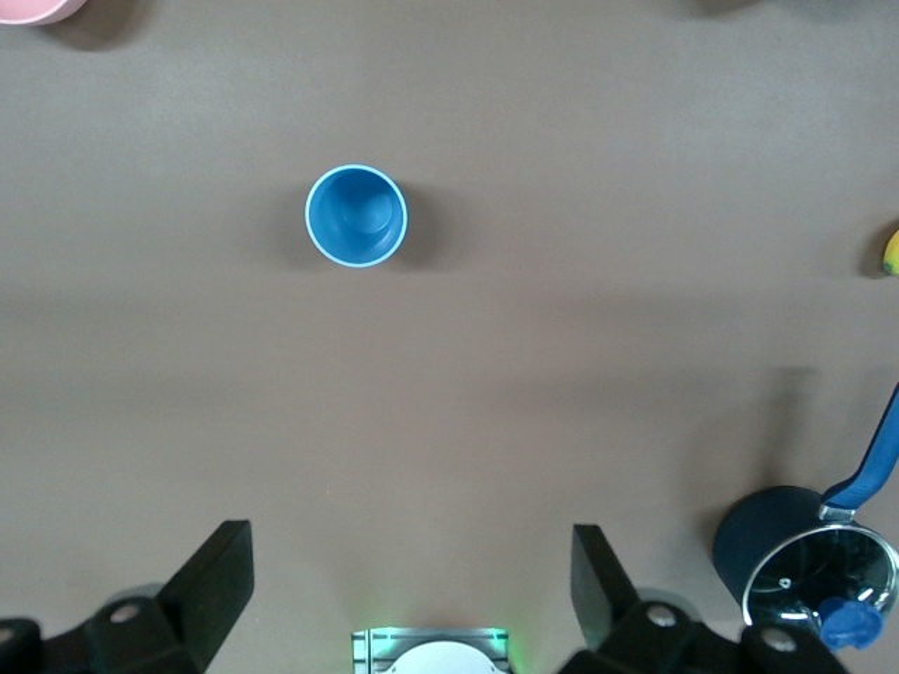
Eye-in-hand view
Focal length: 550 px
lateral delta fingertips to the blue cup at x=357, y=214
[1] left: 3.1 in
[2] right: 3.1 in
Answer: 1
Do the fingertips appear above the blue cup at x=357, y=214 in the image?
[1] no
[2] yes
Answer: 1
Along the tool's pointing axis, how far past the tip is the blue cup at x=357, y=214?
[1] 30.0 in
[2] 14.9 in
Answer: 2
